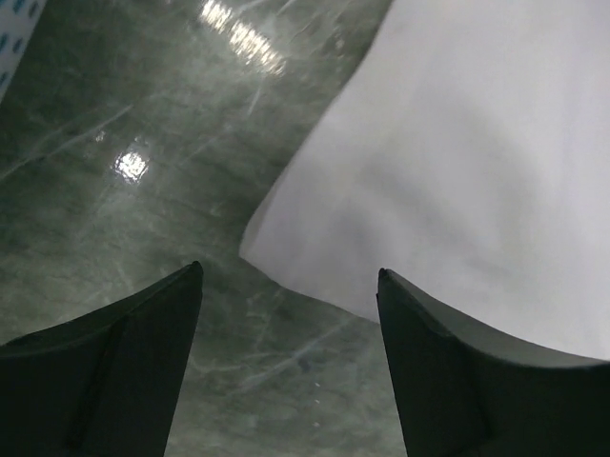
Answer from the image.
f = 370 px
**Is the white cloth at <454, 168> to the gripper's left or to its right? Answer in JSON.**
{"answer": "right"}

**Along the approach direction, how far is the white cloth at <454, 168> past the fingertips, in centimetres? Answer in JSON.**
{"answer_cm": 4.4}

